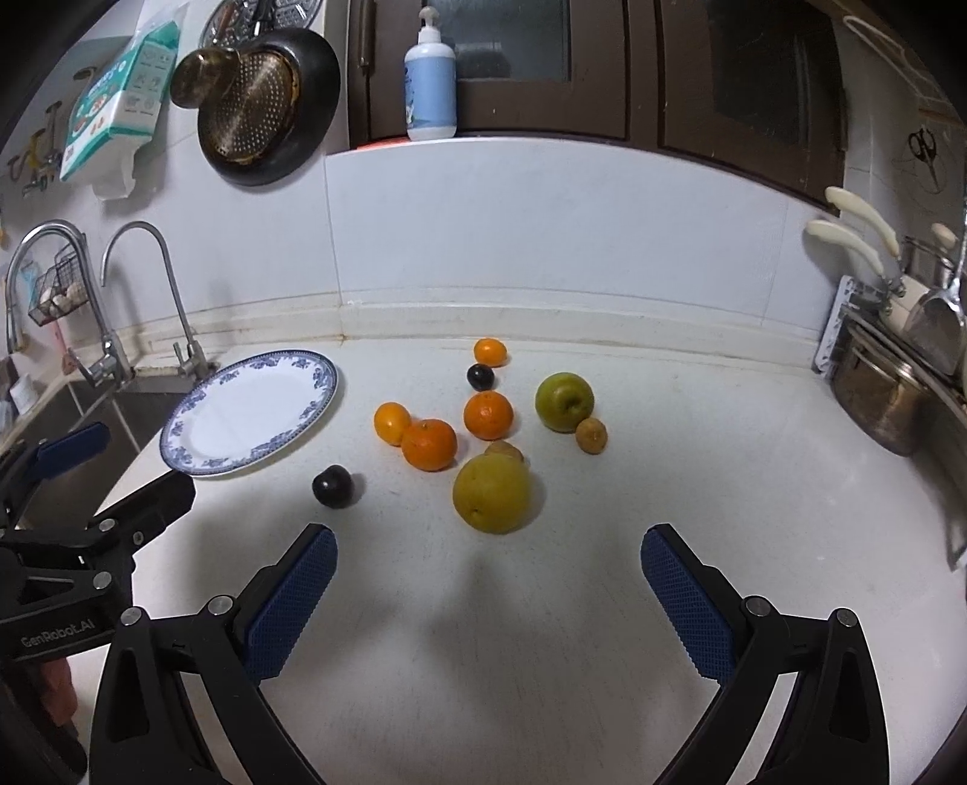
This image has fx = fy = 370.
How wide should I open the fingers to get around the green apple at [565, 399]? Roughly is fine. I'd put it at 5 centimeters.
Which of the two, the green apple at [565, 399] or the blue-patterned white plate at [260, 401], is further from the camera? The blue-patterned white plate, I'd say.
